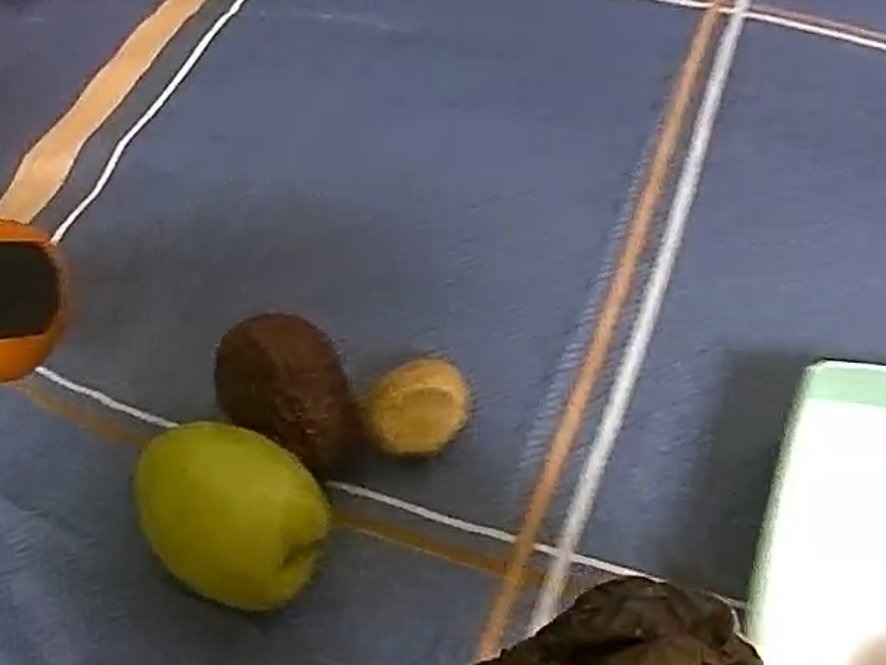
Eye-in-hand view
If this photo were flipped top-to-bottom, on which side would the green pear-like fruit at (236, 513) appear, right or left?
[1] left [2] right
[1] left
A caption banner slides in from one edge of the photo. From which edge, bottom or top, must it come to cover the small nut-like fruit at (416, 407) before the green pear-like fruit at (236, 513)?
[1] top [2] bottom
[1] top
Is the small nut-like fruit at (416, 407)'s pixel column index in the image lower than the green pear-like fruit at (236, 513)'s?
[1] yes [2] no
[2] no
